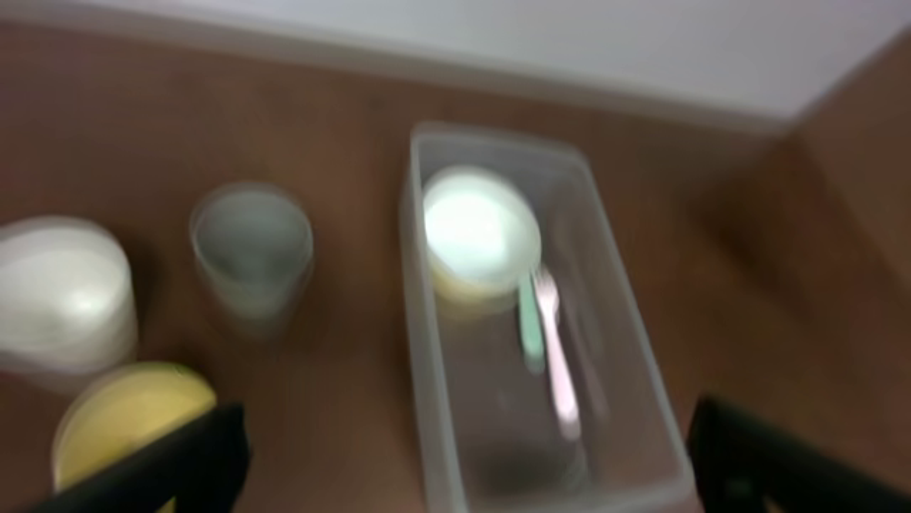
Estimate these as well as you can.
what's the in-plane offset to the container at (504, 465) from the tool tip's line
A rough figure will do. -> Right 38 millimeters and down 253 millimeters
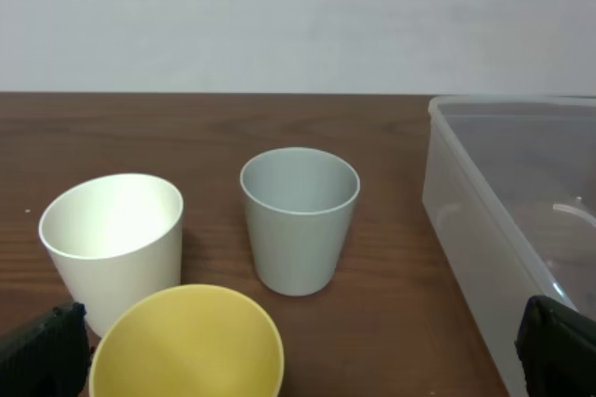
what's the in-plane offset to the yellow cup at (188, 356) from the tool tip's line
A rough figure will do. -> Left 53 millimeters and down 115 millimeters
